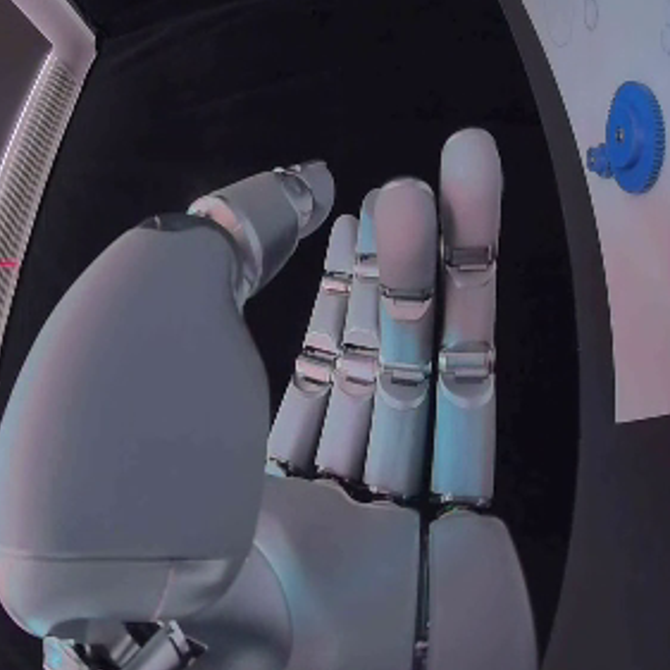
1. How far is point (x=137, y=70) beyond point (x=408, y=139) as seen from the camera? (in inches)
11 inches
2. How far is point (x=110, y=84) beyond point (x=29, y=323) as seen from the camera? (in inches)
6 inches
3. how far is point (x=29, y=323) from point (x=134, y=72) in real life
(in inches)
40 inches
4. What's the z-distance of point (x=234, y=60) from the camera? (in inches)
36 inches
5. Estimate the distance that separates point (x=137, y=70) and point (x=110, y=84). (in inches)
7 inches
